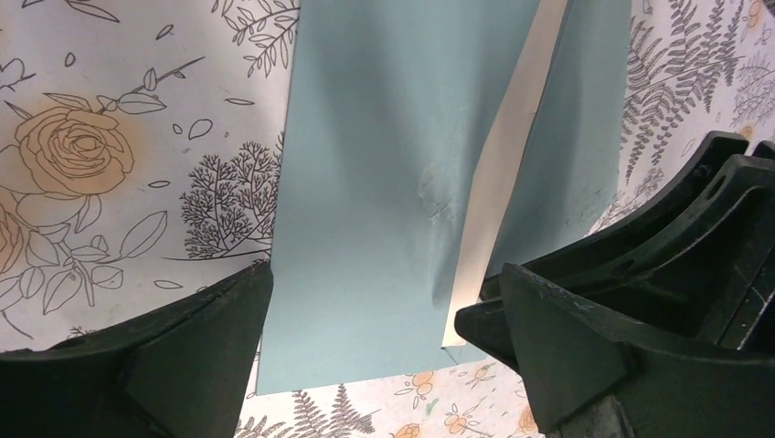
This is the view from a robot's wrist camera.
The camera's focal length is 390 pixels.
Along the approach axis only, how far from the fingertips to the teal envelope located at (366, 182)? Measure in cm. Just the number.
3.0

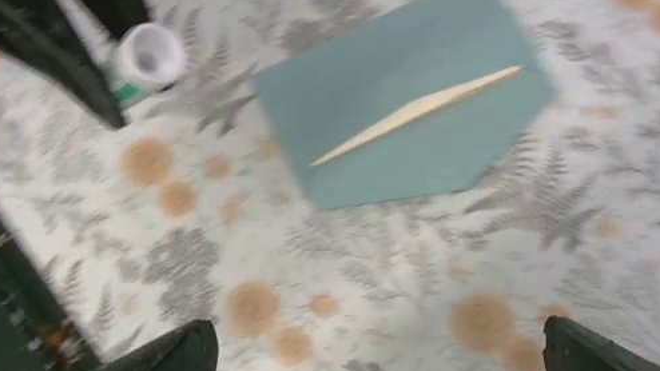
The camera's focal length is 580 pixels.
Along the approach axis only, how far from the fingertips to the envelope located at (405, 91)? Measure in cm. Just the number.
32.1

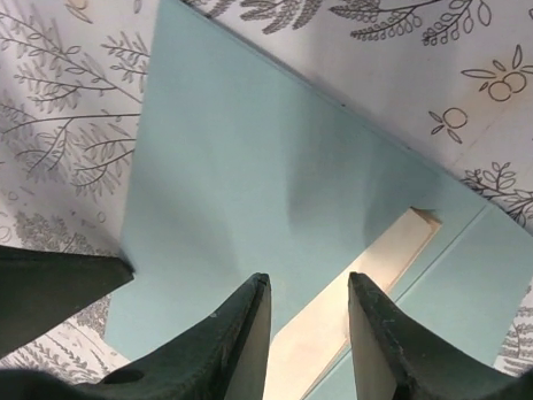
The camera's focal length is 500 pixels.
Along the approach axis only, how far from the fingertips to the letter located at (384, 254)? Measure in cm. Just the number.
1.4

